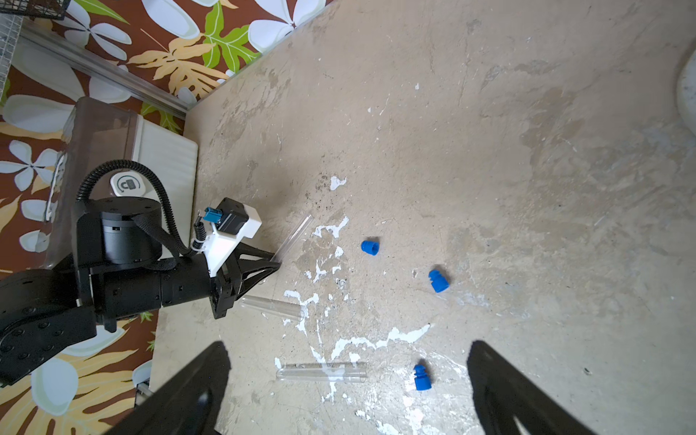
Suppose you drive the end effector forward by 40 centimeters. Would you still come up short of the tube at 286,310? No.
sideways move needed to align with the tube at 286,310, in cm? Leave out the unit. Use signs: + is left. 9.7
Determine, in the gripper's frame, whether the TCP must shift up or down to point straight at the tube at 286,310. down
